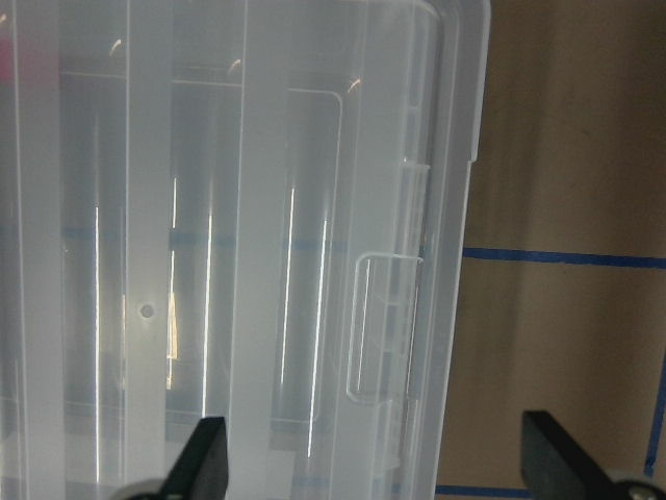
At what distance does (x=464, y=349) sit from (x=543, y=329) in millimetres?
75

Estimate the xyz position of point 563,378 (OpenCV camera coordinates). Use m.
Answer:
(0.214, 0.126, 0.457)

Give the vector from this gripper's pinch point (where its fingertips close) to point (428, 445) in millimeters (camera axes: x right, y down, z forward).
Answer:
(41, 56, 120)

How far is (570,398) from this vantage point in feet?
1.510

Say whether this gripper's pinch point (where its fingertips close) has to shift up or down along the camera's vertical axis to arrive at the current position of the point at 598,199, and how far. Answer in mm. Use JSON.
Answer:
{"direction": "up", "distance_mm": 103}

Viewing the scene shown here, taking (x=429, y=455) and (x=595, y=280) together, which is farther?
(x=595, y=280)

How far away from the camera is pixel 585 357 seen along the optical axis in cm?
45.5

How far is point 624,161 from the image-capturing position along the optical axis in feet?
1.404

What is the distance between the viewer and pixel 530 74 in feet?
1.368

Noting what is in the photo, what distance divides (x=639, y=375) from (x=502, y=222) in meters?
0.201

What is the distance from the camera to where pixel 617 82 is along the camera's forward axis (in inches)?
16.45

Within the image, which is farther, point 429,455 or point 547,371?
point 547,371

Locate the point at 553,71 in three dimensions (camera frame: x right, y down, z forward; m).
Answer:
(0.185, -0.152, 0.416)

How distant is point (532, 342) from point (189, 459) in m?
0.402

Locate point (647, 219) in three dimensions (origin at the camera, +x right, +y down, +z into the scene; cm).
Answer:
(28.0, -2.5, 43.6)

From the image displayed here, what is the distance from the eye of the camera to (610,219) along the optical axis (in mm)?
435

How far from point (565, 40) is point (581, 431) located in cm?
36.4

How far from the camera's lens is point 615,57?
0.415 m

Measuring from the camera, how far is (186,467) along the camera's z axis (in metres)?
0.116

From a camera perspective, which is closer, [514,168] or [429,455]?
[429,455]

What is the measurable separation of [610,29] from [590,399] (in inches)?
13.27

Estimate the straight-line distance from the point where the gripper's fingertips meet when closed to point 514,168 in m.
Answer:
0.336

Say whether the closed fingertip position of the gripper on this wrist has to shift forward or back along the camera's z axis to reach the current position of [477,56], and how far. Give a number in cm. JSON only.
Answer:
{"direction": "forward", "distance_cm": 9.1}

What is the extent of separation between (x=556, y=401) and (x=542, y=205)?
7.45 inches

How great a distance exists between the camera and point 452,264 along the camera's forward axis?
0.267 m
